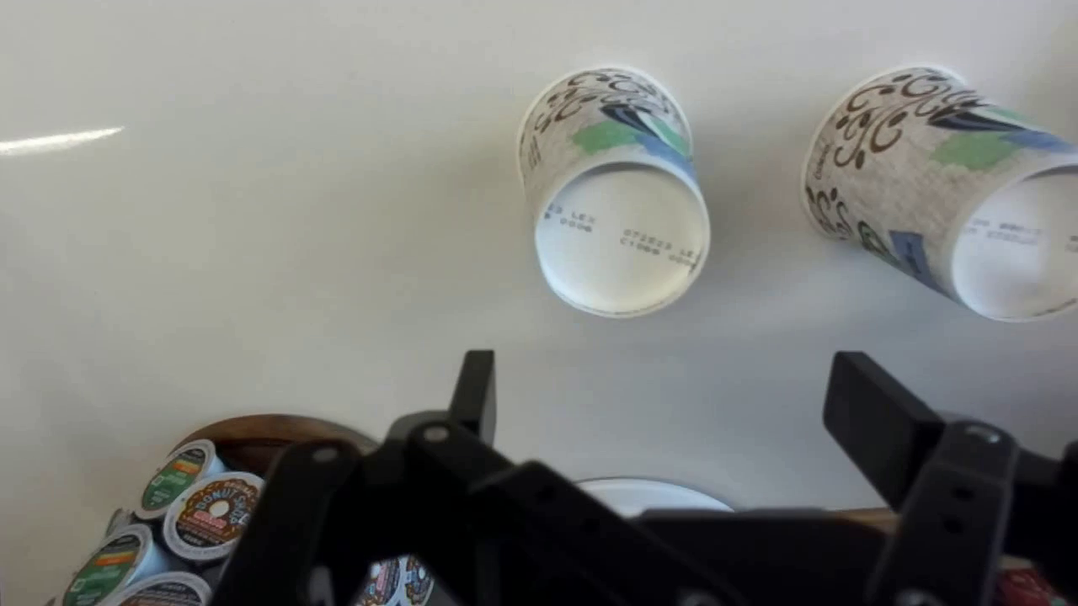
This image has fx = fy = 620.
[request] From where this photo was taken, how far away is the nearer-to-centre cup near (621, 241) in centimetres? A rough figure will do. Digits only.
[reply] 21
[request] I'm wondering whether the nearer-to-centre cup near (621, 241) is less wide than 10 centimeters.
[reply] Yes.
